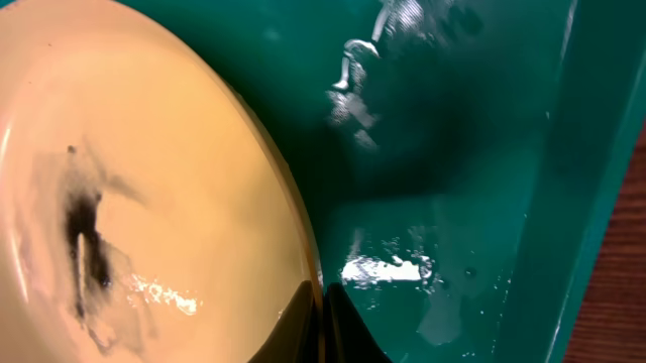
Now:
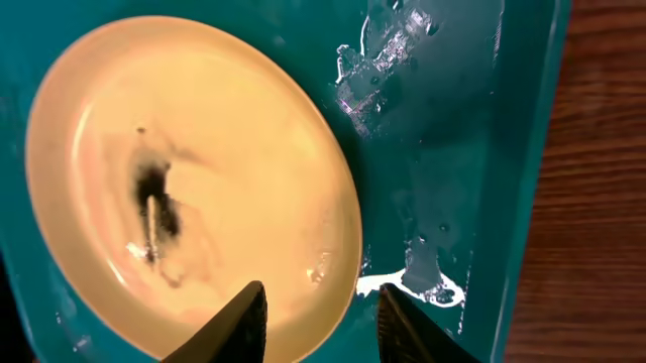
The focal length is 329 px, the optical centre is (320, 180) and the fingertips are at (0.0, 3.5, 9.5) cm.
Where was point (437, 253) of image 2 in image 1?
[460, 303]
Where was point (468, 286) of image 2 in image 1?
[496, 342]
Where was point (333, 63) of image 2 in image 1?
[337, 63]
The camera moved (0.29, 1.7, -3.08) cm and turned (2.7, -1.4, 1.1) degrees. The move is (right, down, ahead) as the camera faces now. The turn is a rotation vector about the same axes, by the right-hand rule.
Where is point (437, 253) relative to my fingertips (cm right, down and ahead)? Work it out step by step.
In image 1: (460, 303)
Lens distortion: small
With the camera's turn undone = (460, 303) rotated by (-2.7, 1.4, -1.1) degrees = (475, 320)
Parallax in y = 320 − 253 = 67 px
Pixels from centre = 320 − 180 = 140 px
Depth = (focal length × move down − pixels from centre × move ahead) ÷ parallax = (329 × 1.7 − 140 × (-3.08)) ÷ 67 = (559.3 − (-431.2)) ÷ 67 = 990.5 ÷ 67 = 14.8 cm
Right of the camera = (x − centre x) × depth ÷ focal length = (437 − 320) × 14.8 ÷ 329 = 5.3 cm
Down from the camera = (y − centre y) × depth ÷ focal length = (253 − 180) × 14.8 ÷ 329 = 3.3 cm
From the fingertips = (right, down, depth) − fingertips = (5.3, 3.3, 14.8) − (0.0, 3.5, 9.5) = (5.3, -0.2, 5.3) cm
Between the fingers? no
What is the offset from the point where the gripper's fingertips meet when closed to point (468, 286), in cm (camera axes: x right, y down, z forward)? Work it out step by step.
In image 1: (496, 342)
Lens distortion: small
With the camera's turn undone = (496, 342) rotated by (-2.7, 1.4, -1.1) degrees = (514, 361)
Parallax in y = 361 − 286 = 75 px
Pixels from centre = 361 − 180 = 181 px
Depth = (focal length × move down − pixels from centre × move ahead) ÷ parallax = (329 × 1.7 − 181 × (-3.08)) ÷ 75 = (559.3 − (-557.48)) ÷ 75 = 1116.78 ÷ 75 = 14.9 cm
Right of the camera = (x − centre x) × depth ÷ focal length = (468 − 320) × 14.9 ÷ 329 = 6.7 cm
Down from the camera = (y − centre y) × depth ÷ focal length = (286 − 180) × 14.9 ÷ 329 = 4.8 cm
From the fingertips = (right, down, depth) − fingertips = (6.7, 4.8, 14.9) − (0.0, 3.5, 9.5) = (6.7, 1.3, 5.4) cm
Between the fingers? no
